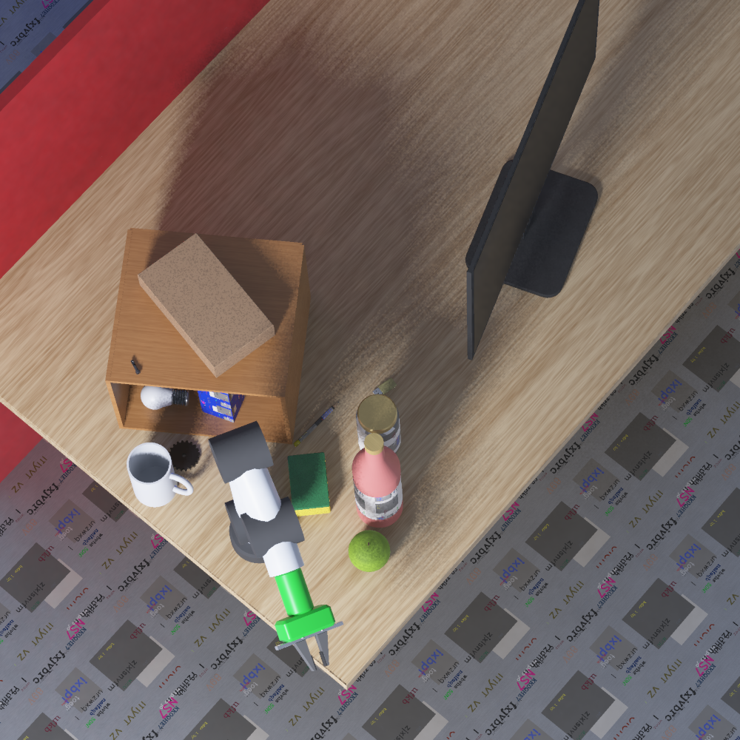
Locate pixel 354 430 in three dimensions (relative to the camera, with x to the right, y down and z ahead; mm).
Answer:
(-25, 99, 5323)

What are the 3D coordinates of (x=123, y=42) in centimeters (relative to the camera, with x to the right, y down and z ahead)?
(-39.6, -52.5, 522.2)

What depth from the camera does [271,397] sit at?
5.340 meters

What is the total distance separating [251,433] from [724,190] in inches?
40.38

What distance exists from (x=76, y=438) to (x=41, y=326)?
0.209 m

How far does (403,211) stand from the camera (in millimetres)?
5462

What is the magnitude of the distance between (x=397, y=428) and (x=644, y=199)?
24.23 inches

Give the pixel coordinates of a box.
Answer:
(206, 305)

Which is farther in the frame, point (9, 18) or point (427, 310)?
point (9, 18)

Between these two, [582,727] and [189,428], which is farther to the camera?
[582,727]

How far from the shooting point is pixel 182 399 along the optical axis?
17.427 feet

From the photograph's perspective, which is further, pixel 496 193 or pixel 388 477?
pixel 496 193

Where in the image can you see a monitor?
(536, 193)

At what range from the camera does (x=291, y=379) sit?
520.6cm

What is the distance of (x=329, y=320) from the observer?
17.699 feet

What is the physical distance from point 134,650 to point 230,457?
1.132 m

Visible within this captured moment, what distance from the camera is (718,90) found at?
5524 mm

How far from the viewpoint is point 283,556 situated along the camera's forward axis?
16.258ft

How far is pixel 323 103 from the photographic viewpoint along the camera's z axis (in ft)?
18.173
